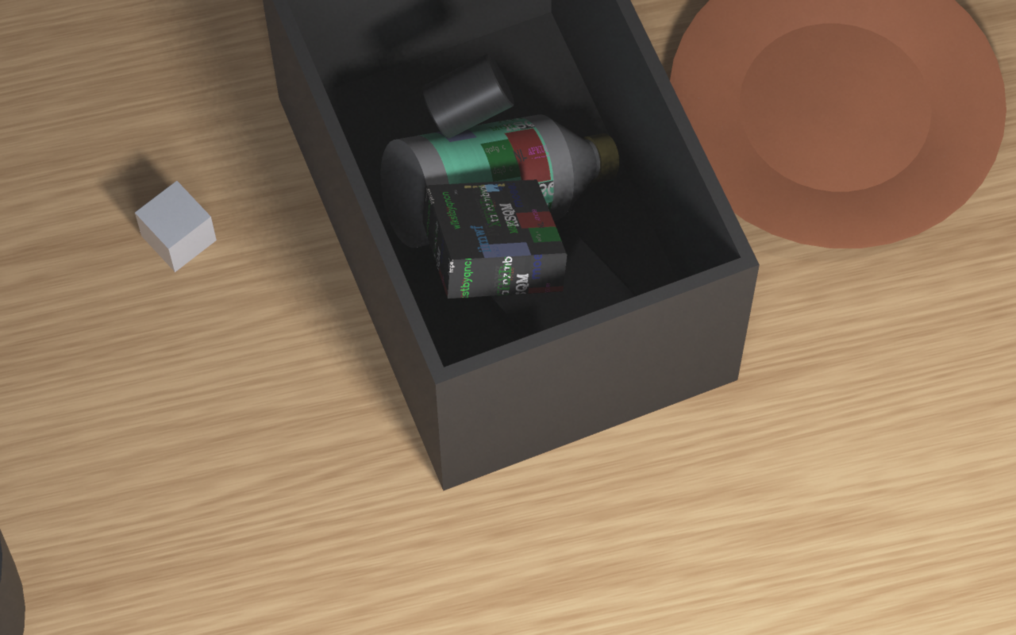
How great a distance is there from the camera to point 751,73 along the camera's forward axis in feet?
5.893

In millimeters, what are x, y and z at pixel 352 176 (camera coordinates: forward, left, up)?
(1579, 91, 82)

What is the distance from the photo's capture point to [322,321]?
5.668 feet

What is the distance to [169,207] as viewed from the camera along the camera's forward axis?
67.83 inches

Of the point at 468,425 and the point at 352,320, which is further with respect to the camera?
the point at 352,320

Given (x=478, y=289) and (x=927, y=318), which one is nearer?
(x=478, y=289)

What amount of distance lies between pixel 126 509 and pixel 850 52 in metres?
0.565

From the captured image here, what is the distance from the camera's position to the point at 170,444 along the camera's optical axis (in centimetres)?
169.3

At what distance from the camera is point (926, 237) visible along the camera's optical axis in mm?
1750

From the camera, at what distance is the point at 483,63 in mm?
1648

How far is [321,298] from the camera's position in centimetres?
173.4

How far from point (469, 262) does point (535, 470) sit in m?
0.170

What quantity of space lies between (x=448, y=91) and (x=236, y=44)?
0.222m

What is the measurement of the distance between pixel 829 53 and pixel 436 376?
430mm

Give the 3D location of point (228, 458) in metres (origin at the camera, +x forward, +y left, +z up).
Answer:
(1.689, 0.174, -0.088)

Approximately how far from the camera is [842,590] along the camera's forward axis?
1.652 metres

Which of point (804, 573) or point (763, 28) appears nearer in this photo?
point (804, 573)

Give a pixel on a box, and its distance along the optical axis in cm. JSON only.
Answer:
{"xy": [494, 239], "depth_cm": 159.7}
